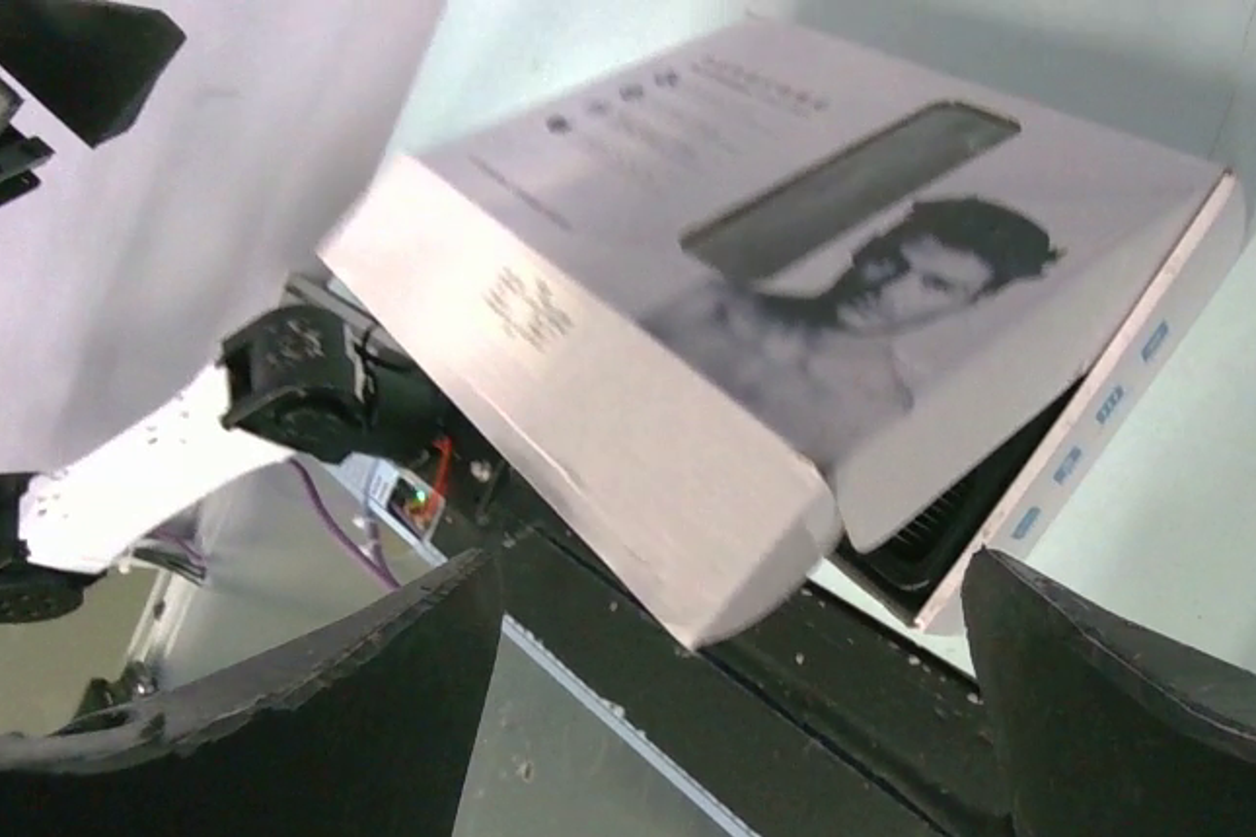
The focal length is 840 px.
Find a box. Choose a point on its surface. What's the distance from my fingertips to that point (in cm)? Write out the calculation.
Where the fingertips would meet: at (732, 567), depth ≈ 14.9 cm
Box: at (772, 271), depth ≈ 29.4 cm
Ahead = object depth - fingertip depth = 29.4 - 14.9 = 14.5 cm
Right of the fingertips ≈ 1.3 cm
Down from the fingertips ≈ -8.7 cm
Total distance = sqrt(ahead^2 + right^2 + down^2) = sqrt(14.5^2 + 1.3^2 + (-8.7)^2) = 17.0 cm
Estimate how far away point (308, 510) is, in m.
0.719
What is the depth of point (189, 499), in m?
0.560
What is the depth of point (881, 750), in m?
0.393
